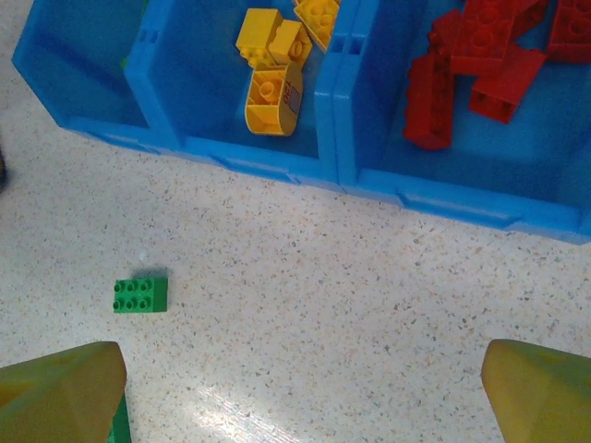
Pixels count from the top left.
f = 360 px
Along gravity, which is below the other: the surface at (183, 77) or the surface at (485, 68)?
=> The surface at (485, 68)
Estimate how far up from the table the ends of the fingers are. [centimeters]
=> 20 cm
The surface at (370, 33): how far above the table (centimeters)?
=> 11 cm
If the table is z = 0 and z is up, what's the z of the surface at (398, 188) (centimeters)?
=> 5 cm
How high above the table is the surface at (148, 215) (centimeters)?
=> 0 cm
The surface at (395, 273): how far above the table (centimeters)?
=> 0 cm
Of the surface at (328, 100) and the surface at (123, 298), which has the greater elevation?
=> The surface at (328, 100)
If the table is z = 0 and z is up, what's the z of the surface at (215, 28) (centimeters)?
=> 6 cm
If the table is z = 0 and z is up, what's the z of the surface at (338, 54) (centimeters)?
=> 11 cm
